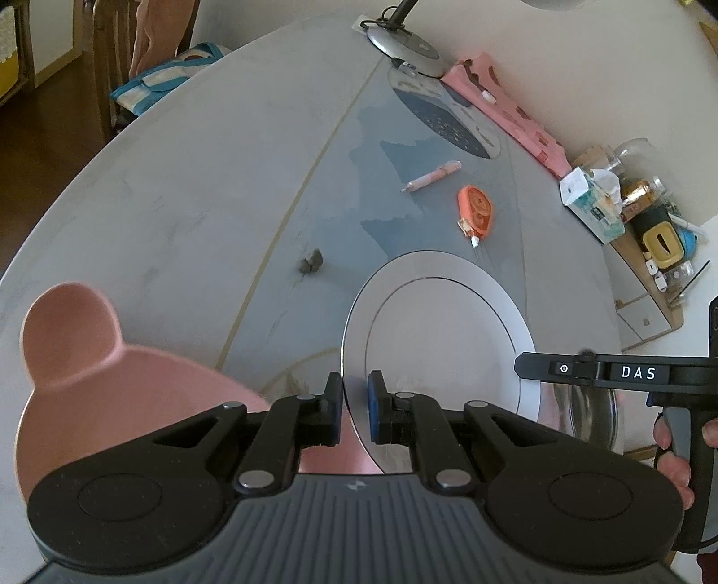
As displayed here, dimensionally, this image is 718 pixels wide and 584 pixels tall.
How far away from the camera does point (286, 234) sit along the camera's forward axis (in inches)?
10.49

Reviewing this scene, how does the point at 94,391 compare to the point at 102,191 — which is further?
the point at 102,191

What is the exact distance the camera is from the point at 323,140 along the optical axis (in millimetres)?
330

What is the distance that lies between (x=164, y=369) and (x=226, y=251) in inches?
4.28

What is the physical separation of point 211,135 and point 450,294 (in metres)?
0.257

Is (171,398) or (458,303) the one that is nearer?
(171,398)

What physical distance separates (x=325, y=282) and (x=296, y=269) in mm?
25

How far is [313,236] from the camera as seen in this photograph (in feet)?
0.910

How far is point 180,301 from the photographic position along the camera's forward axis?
20.9cm

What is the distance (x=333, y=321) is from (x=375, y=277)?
3.27 inches

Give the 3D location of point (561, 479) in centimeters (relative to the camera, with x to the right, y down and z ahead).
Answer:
(4.2, 3.7, 5.2)

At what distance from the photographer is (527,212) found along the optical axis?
47.4 cm

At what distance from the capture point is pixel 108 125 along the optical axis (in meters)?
0.544

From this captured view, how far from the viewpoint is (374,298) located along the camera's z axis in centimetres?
18.0

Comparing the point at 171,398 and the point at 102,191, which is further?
the point at 102,191

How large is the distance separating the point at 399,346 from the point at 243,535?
0.146m

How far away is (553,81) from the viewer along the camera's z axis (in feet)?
2.052

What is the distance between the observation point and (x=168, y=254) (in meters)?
0.216

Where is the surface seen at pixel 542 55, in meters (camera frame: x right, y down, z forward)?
(0.471, -0.616, 0.576)

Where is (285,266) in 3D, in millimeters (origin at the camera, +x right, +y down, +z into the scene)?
(-54, -26, 255)

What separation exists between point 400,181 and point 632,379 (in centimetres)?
30.0

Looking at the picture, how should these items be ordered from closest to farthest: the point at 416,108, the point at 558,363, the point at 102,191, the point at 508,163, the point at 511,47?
the point at 558,363
the point at 102,191
the point at 416,108
the point at 508,163
the point at 511,47

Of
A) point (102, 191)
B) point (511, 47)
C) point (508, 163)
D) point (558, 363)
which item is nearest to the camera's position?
point (558, 363)
